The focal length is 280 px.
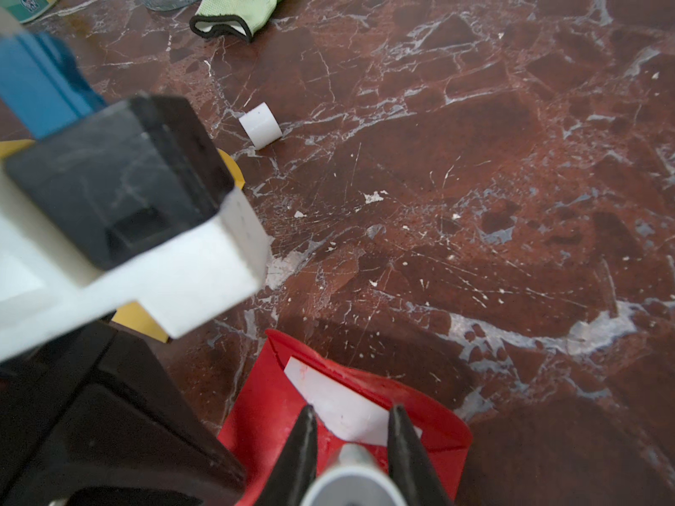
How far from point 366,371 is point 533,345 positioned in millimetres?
82

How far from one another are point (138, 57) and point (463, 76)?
0.334 m

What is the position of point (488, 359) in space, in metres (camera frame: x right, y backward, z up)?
(0.074, -0.135, -0.048)

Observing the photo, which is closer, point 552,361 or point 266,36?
point 552,361

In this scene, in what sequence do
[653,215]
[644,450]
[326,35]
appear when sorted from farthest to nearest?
[326,35] > [653,215] > [644,450]

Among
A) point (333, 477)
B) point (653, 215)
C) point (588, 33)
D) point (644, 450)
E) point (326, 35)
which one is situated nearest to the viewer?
point (333, 477)

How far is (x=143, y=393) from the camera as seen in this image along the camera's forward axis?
0.348 ft

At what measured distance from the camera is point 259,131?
0.208 metres

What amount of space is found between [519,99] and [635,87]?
6.9 cm

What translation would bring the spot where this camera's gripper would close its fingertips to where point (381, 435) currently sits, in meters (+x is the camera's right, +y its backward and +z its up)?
(0.016, -0.035, -0.027)

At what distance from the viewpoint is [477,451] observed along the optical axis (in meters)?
0.122

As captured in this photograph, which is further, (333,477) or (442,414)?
(442,414)

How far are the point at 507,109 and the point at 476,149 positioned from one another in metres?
0.038

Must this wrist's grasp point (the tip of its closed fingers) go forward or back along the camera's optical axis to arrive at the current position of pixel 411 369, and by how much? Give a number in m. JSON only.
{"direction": "forward", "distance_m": 0.046}

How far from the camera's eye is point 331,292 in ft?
0.544

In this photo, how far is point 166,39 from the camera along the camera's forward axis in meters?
0.321

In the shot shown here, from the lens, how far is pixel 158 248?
63mm

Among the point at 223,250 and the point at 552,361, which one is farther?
the point at 552,361

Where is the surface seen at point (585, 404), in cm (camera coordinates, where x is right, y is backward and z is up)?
(10.9, -12.0, -6.2)

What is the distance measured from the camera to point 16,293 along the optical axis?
6.0cm

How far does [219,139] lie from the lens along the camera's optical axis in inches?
9.40

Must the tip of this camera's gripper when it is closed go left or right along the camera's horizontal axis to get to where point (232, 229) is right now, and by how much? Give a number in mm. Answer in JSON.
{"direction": "left", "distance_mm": 30}

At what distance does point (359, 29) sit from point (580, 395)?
296mm

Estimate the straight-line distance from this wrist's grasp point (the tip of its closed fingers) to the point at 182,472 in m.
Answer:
0.066

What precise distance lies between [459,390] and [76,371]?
0.486 ft

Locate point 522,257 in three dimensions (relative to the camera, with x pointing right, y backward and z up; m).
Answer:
(0.101, -0.151, -0.002)

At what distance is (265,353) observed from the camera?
6.16 inches
